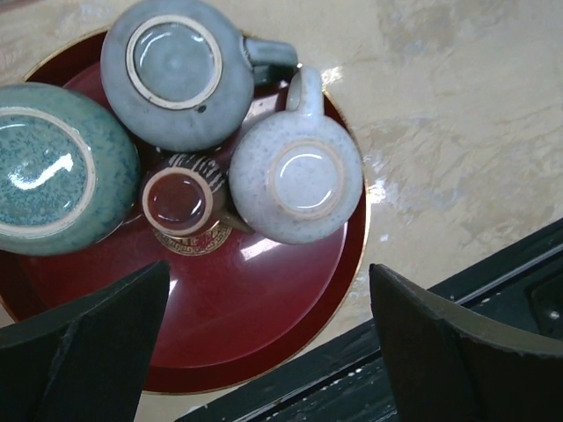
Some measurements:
Suppose the teal bowl @ 71,169 gets bumped rightward in the photo. Does that move it toward the centre?
yes
In photo terms, if a rope tied to the teal bowl @ 71,169 is pulled leftwards, does the teal bowl @ 71,169 move away from the centre or toward the centre?
away from the centre
